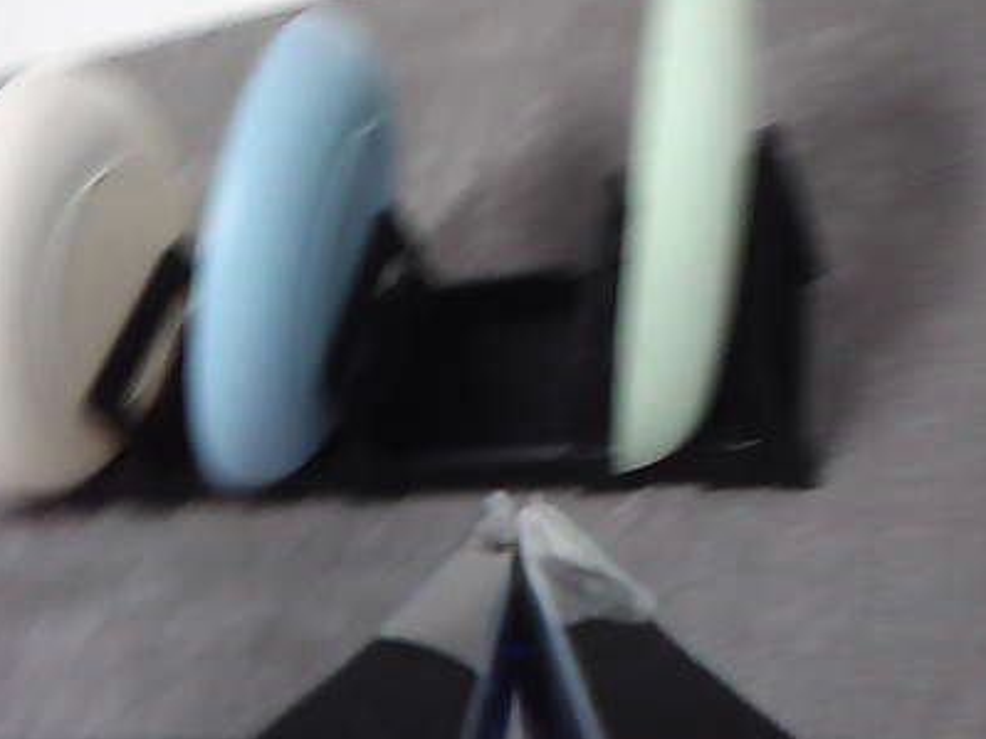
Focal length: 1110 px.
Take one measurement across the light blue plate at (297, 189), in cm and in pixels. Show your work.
True size ≈ 18.6 cm
Edges: (223, 488), (345, 17)
Apparent size = √((345 − 223)² + (488 − 17)²) = 487 px
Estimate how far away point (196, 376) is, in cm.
37.3
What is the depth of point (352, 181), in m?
0.428
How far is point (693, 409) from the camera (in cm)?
35.0
